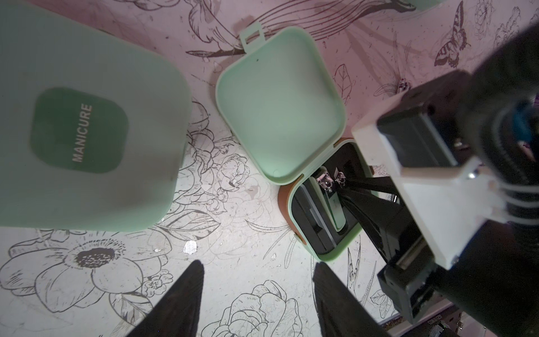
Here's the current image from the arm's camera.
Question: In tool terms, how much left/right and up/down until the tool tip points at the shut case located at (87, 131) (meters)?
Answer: 0.096 m left / 0.056 m up

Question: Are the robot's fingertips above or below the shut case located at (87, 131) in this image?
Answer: below

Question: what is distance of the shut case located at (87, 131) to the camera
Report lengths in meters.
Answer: 0.105 m

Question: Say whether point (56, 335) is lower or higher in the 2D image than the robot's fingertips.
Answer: lower

